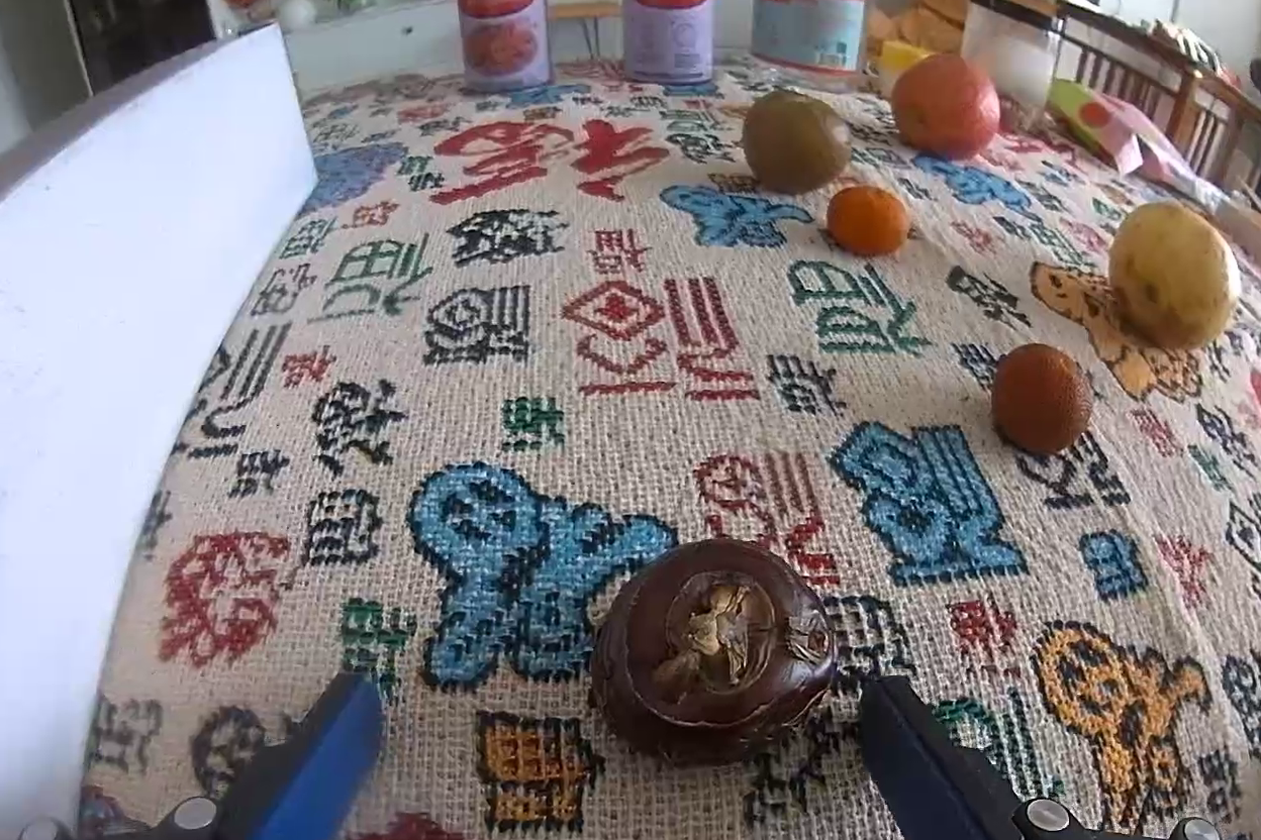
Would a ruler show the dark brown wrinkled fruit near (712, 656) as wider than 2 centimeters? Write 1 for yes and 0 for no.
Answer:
1
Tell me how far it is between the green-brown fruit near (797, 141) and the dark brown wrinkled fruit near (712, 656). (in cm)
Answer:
Around 22.0 centimeters.
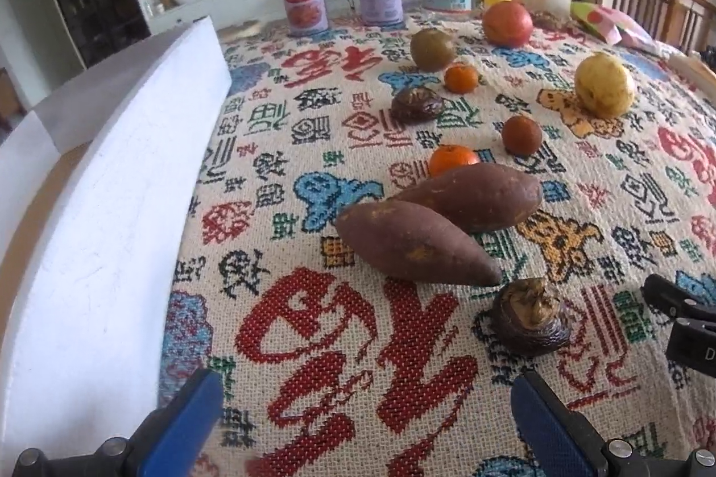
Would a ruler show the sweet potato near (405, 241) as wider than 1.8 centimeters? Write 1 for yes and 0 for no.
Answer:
1
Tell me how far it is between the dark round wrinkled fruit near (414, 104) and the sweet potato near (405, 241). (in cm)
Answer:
Around 15.1 centimeters.
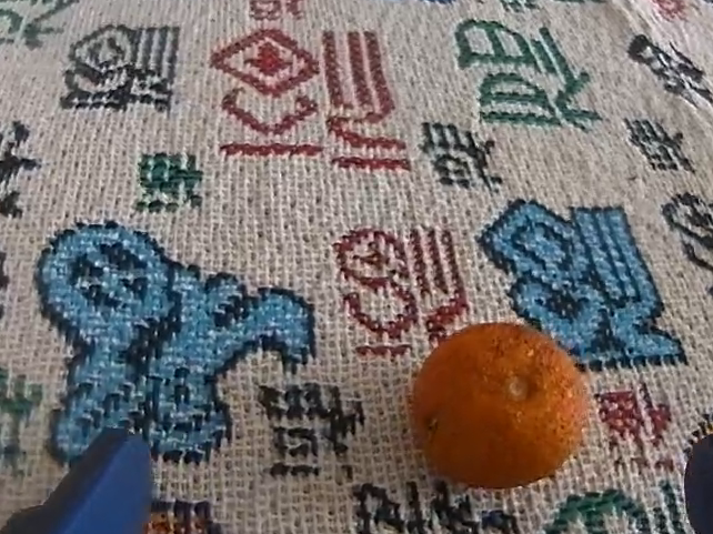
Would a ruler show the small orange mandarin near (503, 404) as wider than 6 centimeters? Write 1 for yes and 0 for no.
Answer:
0
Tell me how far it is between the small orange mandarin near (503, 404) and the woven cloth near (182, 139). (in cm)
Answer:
Around 10.6 centimeters.
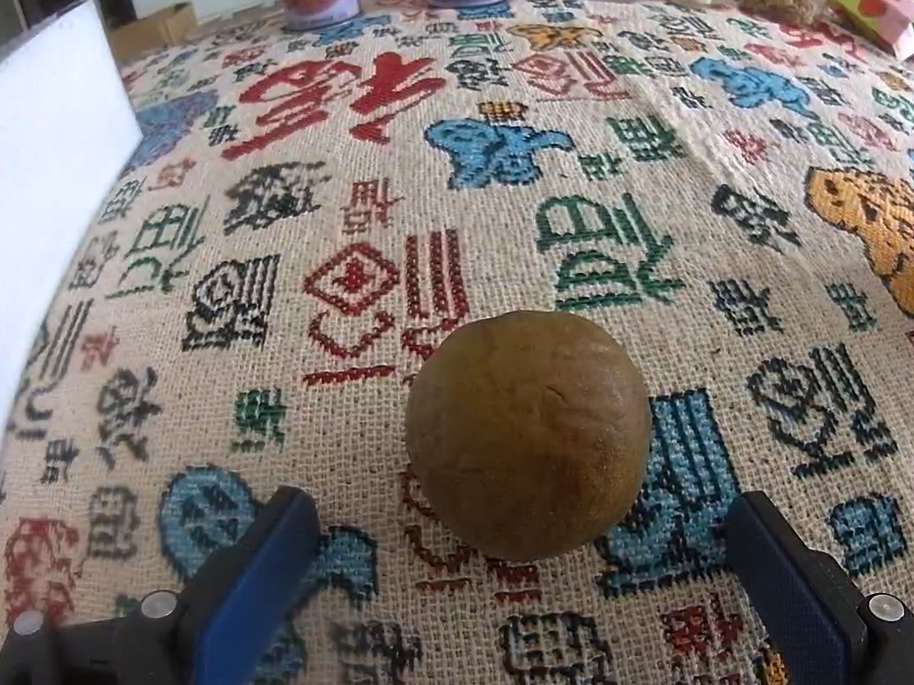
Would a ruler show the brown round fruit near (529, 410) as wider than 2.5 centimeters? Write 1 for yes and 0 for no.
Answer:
1
